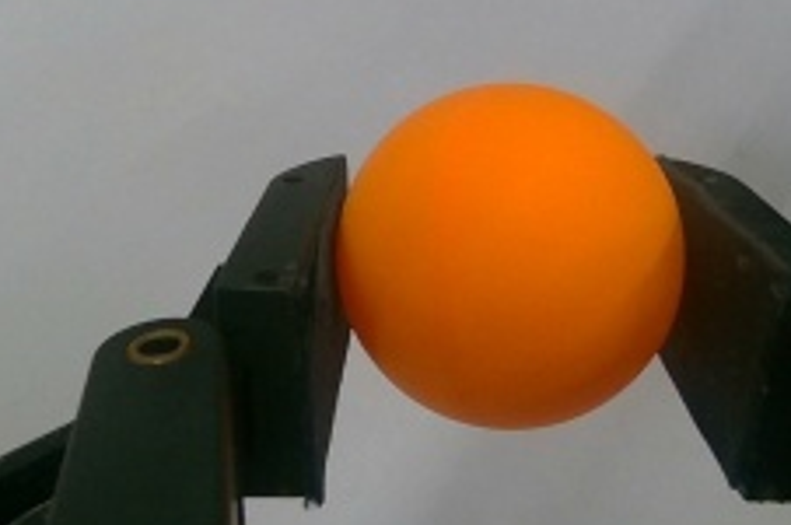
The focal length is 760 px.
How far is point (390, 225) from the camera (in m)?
0.087
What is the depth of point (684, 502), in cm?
22.6
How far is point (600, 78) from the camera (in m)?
0.305
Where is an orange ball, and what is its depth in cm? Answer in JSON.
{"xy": [509, 229], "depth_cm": 8.2}
